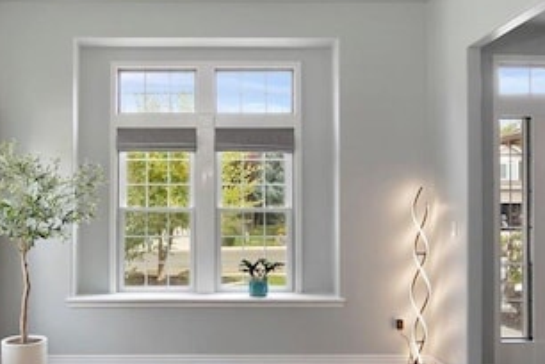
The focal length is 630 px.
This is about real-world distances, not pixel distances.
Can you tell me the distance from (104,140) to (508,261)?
357 centimetres

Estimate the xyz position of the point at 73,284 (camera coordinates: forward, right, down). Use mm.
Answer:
(5104, -1661, 856)

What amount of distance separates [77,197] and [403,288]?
2.79m

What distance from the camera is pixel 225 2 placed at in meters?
5.31

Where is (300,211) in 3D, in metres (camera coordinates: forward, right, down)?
(5.60, 0.23, 0.26)

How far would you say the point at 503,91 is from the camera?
5.29m

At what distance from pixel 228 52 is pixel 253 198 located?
4.36 ft

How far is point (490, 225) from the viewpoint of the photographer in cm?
527

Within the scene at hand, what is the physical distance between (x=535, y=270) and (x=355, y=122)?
74.1 inches

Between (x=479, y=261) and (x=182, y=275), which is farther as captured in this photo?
(x=182, y=275)

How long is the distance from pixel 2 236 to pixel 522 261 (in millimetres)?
4248

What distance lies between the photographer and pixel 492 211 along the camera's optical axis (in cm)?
528

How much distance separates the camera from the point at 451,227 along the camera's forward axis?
493 centimetres

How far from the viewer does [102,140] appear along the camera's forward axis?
545cm

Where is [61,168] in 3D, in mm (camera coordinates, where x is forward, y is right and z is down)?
(5094, -1762, -111)

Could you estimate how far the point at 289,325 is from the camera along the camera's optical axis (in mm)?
5276

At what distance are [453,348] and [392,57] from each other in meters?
2.42

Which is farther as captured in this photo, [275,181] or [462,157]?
[275,181]

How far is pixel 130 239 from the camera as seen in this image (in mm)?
5532

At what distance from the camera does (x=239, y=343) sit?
17.2 ft
